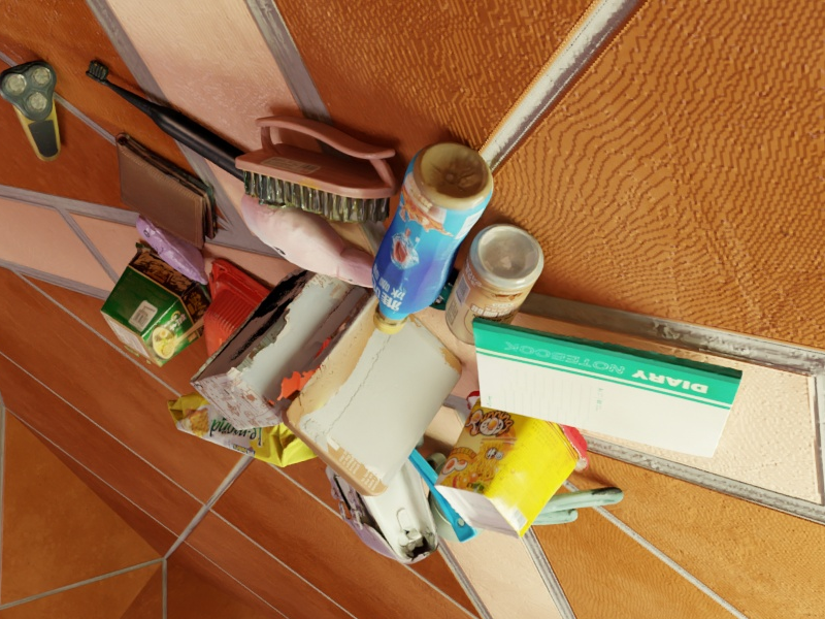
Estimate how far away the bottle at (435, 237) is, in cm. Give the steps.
Opposite edges: (473, 149), (379, 325)
Actual size ≈ 16.4 cm
Size in the image = √((473 - 379)² + (325 - 149)²) = 200 px
Focal length ≈ 950 px
Depth = focal length · actual size / size in the image = 950 · 16.4 / 200 = 77.9 cm
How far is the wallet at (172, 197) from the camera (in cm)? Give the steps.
Opposite edges: (117, 164), (217, 227)
Actual size ≈ 13.0 cm
Size in the image = √((217 - 117)² + (227 - 164)²) = 118 px
Depth = focal length · actual size / size in the image = 950 · 13.0 / 118 = 104.7 cm
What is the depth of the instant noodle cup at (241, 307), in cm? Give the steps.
Opposite edges: (208, 276), (312, 276)
Actual size ≈ 12.7 cm
Size in the image = 312 - 208 = 104 px
Depth = focal length · actual size / size in the image = 950 · 12.7 / 104 = 116.0 cm
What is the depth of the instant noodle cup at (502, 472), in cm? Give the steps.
Opposite edges: (465, 420), (584, 466)
Actual size ≈ 12.9 cm
Size in the image = √((584 - 465)² + (466 - 420)²) = 128 px
Depth = focal length · actual size / size in the image = 950 · 12.9 / 128 = 95.7 cm
